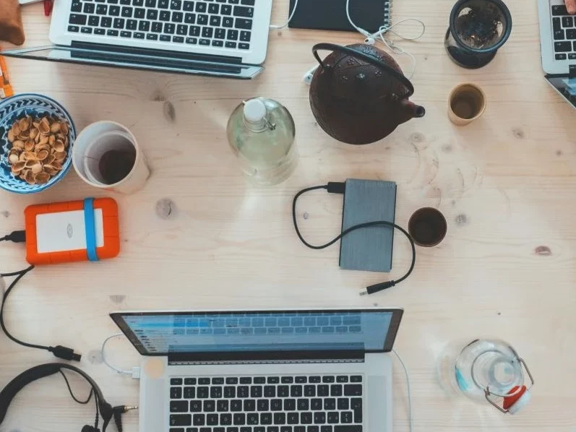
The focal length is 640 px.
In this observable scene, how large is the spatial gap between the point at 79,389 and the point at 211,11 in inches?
24.9

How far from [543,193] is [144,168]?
65 centimetres

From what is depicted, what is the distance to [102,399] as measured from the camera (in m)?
1.03

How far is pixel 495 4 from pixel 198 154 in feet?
1.76

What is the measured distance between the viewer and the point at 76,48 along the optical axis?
1055 millimetres

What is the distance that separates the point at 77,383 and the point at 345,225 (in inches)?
19.4

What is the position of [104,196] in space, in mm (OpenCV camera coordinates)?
(-296, -31, 1083)

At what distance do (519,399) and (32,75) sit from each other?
0.95 meters

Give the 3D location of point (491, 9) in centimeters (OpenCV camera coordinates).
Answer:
(33, -33, 100)

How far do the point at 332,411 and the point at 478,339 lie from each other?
0.26 meters

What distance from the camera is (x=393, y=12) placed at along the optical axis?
1088 millimetres

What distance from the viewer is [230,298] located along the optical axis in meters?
1.05

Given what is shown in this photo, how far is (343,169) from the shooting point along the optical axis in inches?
41.6

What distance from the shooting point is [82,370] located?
105 centimetres

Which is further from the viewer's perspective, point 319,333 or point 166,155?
point 166,155

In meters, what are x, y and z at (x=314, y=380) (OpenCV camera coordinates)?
(0.04, 0.25, 0.97)

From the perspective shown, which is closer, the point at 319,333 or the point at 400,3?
the point at 319,333

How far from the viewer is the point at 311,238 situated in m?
1.05

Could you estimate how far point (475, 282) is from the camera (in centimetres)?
102

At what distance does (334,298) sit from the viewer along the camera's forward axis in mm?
1029
